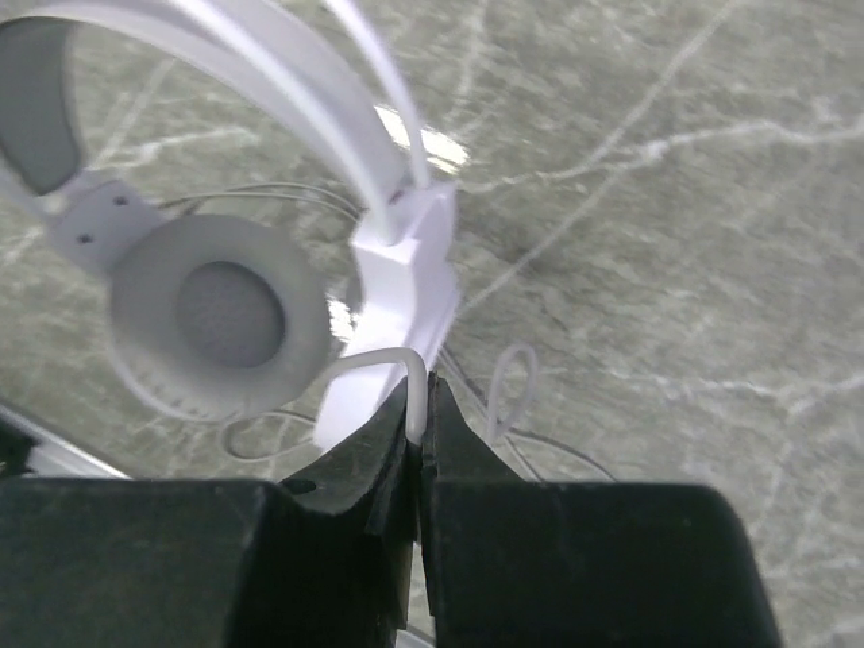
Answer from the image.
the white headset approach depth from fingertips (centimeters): 8.2
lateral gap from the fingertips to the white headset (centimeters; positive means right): -10.2
